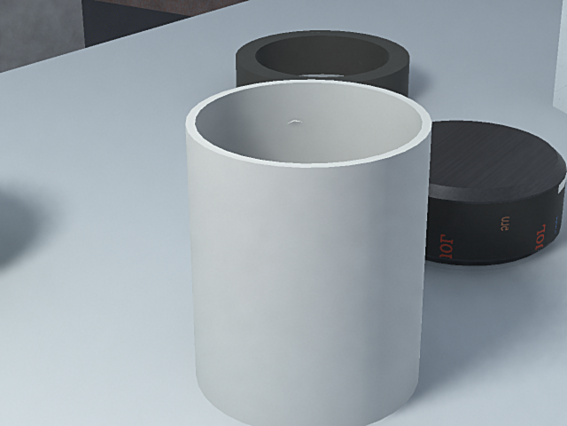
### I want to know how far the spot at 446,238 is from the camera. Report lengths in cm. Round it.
49 cm

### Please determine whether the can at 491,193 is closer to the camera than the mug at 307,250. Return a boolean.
false

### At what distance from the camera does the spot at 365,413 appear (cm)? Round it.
39 cm

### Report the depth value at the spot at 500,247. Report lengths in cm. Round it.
49 cm

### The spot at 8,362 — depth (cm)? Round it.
43 cm

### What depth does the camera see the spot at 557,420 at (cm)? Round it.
40 cm

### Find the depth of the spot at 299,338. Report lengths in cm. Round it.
37 cm

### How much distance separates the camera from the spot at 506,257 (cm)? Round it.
49 cm

